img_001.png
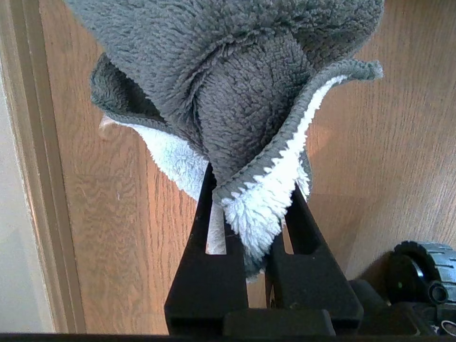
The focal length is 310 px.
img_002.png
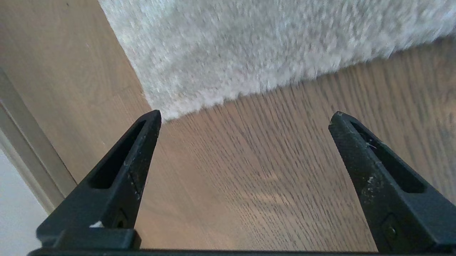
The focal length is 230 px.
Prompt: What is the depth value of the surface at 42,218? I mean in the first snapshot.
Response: approx. 45.1 cm

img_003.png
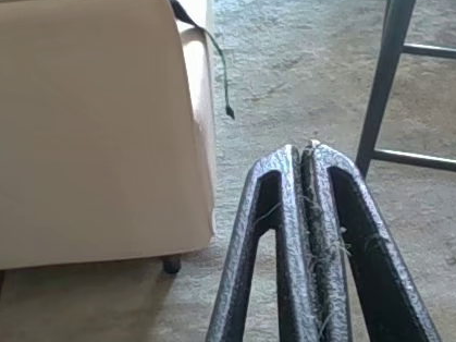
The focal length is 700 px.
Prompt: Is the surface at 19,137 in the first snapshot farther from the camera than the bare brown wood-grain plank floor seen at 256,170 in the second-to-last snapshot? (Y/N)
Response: Y

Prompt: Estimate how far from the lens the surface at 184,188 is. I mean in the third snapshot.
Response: approx. 110.0 cm

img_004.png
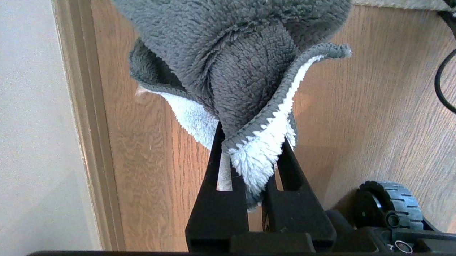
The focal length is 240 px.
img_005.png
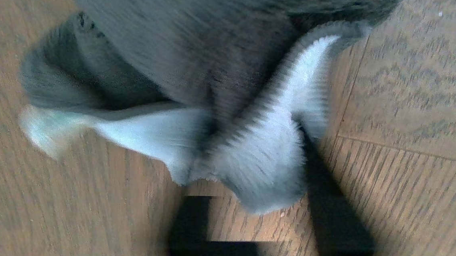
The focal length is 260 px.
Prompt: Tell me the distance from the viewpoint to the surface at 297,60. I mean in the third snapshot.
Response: approx. 175.3 cm

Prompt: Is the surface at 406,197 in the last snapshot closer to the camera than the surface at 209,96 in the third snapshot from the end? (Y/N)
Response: Y

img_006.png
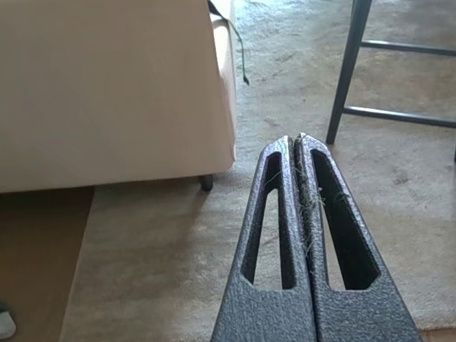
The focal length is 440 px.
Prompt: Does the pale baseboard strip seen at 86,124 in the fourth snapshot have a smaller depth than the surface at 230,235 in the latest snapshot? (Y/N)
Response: Y

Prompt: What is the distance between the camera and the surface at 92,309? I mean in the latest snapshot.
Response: approx. 109.5 cm

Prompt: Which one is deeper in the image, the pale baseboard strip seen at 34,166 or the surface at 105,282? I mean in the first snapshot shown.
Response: the surface at 105,282

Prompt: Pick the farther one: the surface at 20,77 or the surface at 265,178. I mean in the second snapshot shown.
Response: the surface at 20,77

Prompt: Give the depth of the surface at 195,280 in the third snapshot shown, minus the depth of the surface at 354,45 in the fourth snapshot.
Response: 91.7 cm

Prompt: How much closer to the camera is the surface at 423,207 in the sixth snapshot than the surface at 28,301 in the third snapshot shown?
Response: 20.6 cm

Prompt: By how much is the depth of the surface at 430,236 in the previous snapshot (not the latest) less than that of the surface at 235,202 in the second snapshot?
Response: 12.9 cm

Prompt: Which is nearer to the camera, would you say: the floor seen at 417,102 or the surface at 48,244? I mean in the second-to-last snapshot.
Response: the floor seen at 417,102

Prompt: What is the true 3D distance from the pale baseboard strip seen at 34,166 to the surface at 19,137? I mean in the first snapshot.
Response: approx. 4.7 cm

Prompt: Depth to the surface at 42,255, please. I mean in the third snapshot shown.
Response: approx. 121.4 cm

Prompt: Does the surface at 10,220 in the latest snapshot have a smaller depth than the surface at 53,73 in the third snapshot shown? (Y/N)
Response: N

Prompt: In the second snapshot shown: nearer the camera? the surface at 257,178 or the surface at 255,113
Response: the surface at 255,113

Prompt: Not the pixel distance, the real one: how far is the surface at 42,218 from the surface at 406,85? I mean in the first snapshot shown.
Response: approx. 56.2 cm

